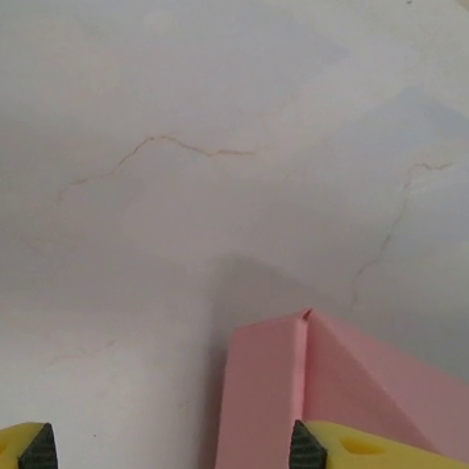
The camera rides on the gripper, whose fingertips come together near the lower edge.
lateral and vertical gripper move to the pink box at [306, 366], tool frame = right 5 centimetres and down 5 centimetres
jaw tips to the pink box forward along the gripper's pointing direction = 9 centimetres
